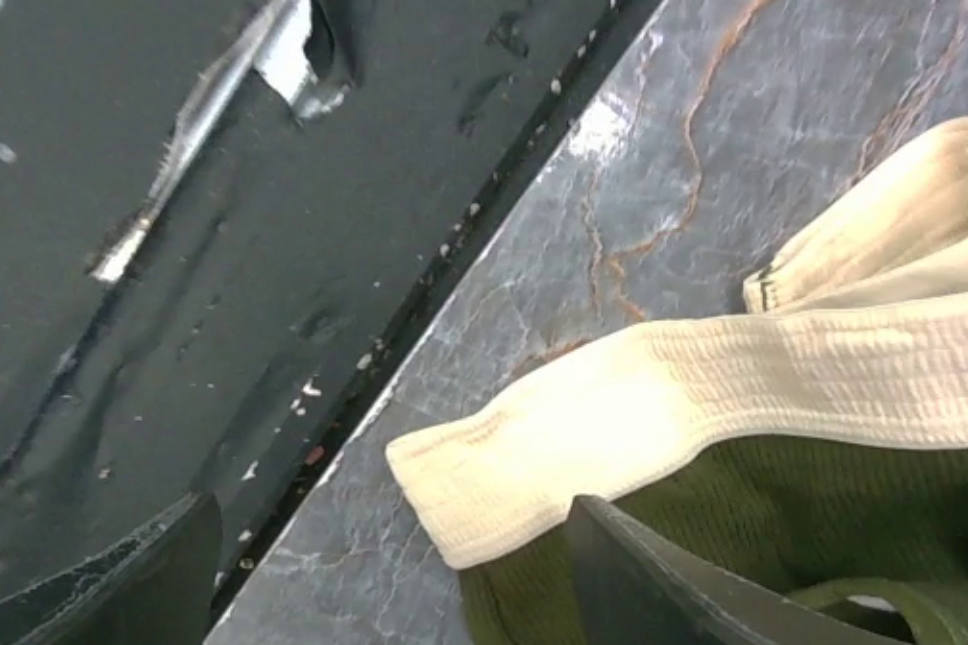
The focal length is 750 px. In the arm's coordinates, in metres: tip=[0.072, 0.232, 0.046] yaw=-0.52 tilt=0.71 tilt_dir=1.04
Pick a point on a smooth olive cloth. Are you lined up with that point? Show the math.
Smooth olive cloth: at (824, 436)
Where the gripper would land if it went straight down: (391, 488)
Gap right in the image ~ 0.089 m
Gap up in the image ~ 0.015 m
Image right, in the arm's axes = (cos(yaw), sin(yaw)) = (cos(-0.52), sin(-0.52)) = (0.868, -0.497)
Image up, in the arm's axes = (-sin(yaw), cos(yaw)) = (0.497, 0.868)
Move = gap right * image right + gap up * image up = 0.089 * (0.868, -0.497) + 0.015 * (0.497, 0.868) = (0.085, -0.031) m
Goal = tip + move = (0.072, 0.232) + (0.085, -0.031) = (0.157, 0.201) m
Length of the move = sqrt(0.085**2 + (-0.031)**2) = 0.090 m
Lined up (within 0.02 m)? 0.090 >= 0.02, so no
